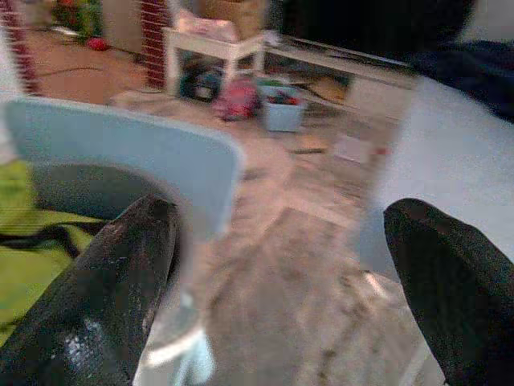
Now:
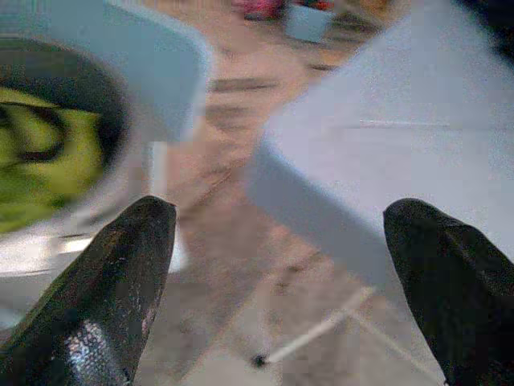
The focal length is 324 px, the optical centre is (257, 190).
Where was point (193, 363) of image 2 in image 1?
out of view
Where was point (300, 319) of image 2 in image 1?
out of view
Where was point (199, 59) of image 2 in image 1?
[234, 158]
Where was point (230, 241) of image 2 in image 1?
[256, 335]
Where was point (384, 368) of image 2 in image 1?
out of view
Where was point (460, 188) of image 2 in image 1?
out of view
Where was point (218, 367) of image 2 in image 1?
out of view
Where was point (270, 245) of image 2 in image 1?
[298, 332]
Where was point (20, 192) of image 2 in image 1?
hidden
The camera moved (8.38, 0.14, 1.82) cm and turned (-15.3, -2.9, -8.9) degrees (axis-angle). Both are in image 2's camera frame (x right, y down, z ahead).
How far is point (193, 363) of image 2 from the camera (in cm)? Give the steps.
Match in image 1: out of view, so can't triangulate
Estimated depth ≈ 78.7 cm
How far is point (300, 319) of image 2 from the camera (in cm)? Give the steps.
Match in image 1: out of view, so can't triangulate
Estimated depth ≈ 88.4 cm
